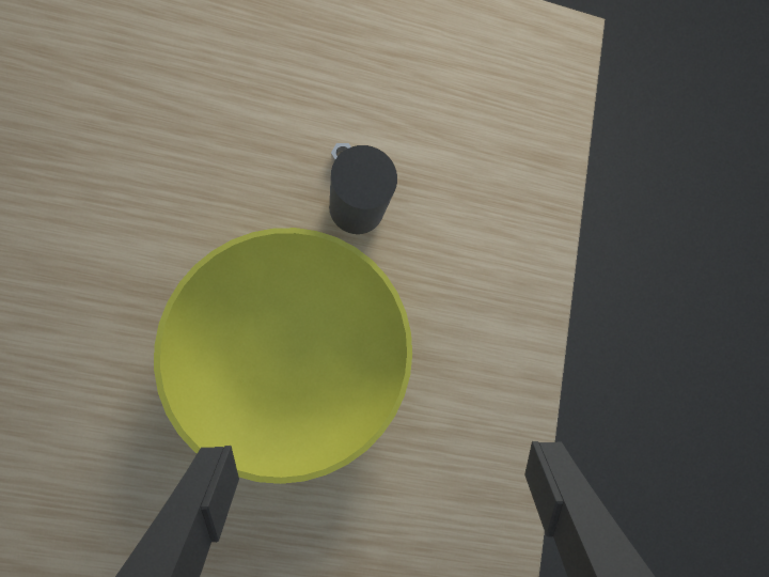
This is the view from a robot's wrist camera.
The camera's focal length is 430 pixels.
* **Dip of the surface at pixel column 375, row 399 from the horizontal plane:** 47°
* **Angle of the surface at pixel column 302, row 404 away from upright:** 90°
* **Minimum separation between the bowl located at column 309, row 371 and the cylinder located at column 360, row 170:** 1.3cm
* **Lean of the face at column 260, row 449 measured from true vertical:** 45°
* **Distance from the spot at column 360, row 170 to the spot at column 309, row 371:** 11.5cm
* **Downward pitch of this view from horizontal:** 79°
